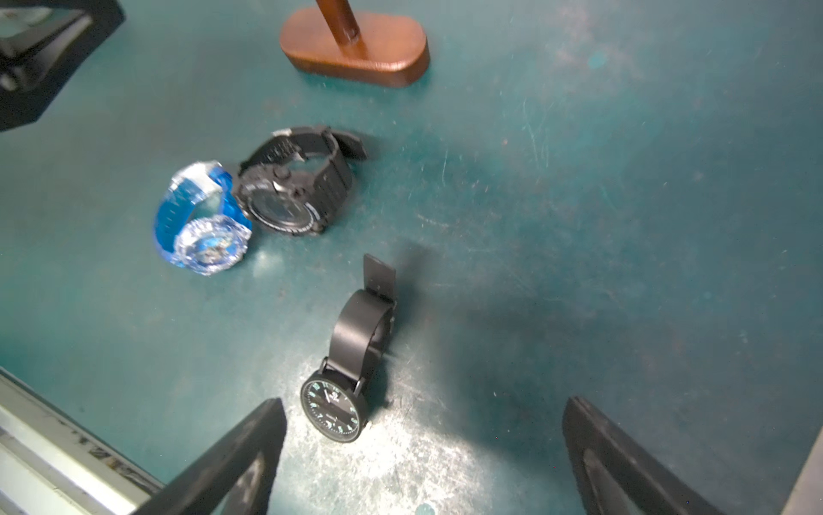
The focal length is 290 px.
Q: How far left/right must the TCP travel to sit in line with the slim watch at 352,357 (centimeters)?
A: left by 3.6
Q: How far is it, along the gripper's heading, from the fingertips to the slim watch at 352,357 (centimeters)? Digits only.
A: 4.7
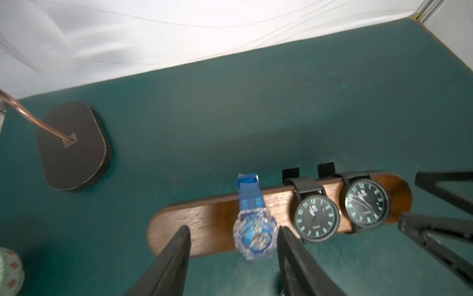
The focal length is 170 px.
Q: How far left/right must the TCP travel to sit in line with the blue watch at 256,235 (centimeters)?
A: right by 1.8
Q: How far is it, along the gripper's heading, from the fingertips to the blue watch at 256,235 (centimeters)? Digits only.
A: 2.6
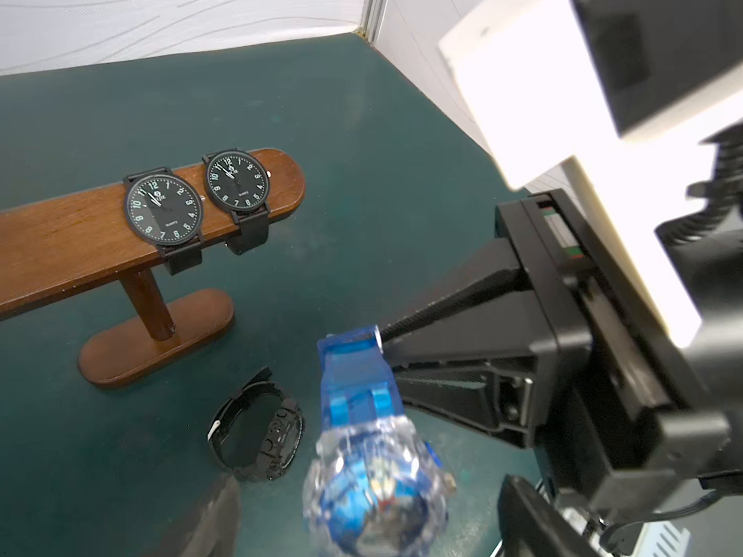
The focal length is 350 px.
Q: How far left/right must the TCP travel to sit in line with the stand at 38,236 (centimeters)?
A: left by 16.8
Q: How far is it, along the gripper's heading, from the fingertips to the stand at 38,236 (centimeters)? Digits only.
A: 11.0
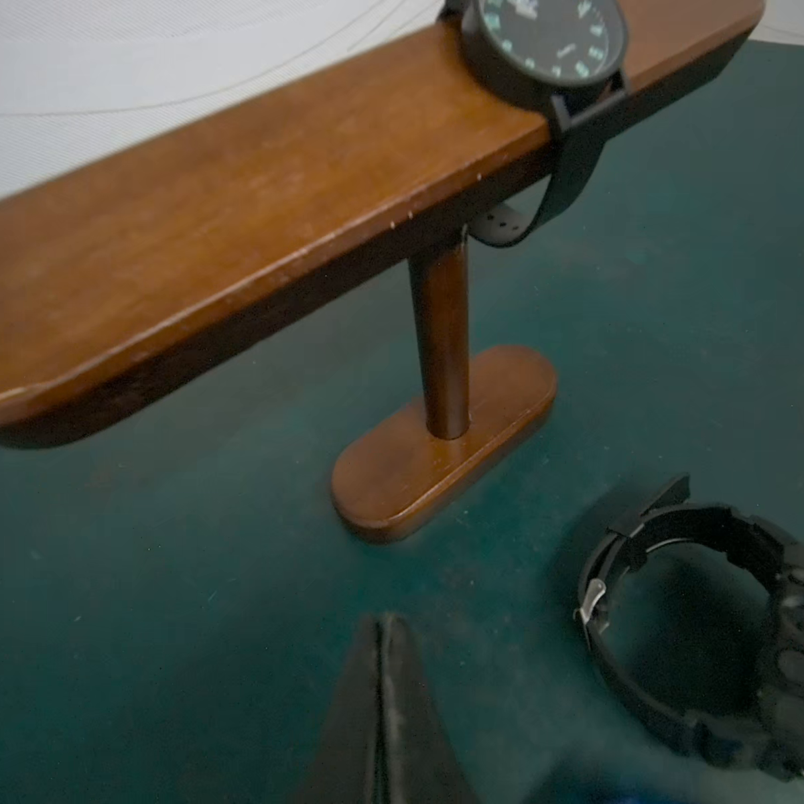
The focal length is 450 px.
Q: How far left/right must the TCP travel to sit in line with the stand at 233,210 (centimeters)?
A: left by 2.9
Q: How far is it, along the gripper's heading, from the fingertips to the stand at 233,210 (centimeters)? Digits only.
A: 3.2
